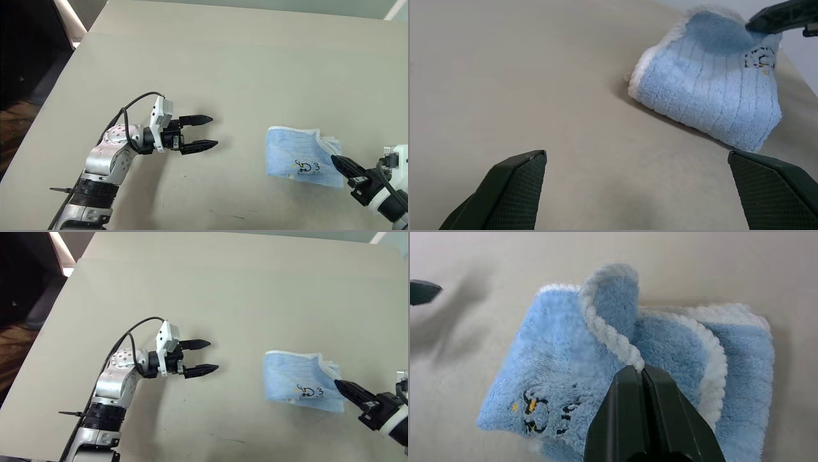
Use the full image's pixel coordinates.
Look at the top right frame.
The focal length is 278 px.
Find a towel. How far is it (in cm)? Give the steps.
Position in the image: (714, 86)
Opposite edges: (656, 44), (777, 99)
Size in the image = sqrt((777 - 656)^2 + (99 - 44)^2) = 133 px
Physical size: about 10.5 cm
Distance = focal length * physical size / size in the image = 278 * 10.5 / 133 = 21.9 cm
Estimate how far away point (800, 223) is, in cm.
6.5
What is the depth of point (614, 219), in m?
0.138
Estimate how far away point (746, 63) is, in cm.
24.5
